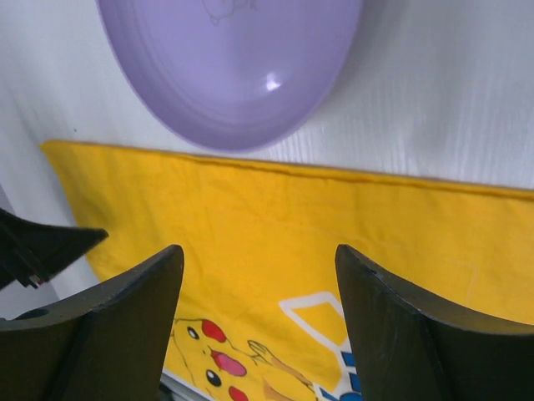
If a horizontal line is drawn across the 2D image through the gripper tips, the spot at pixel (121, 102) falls above it.
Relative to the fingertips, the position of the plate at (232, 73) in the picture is higher.
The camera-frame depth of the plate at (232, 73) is 0.23 m.
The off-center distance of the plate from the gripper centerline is 0.02 m to the left.
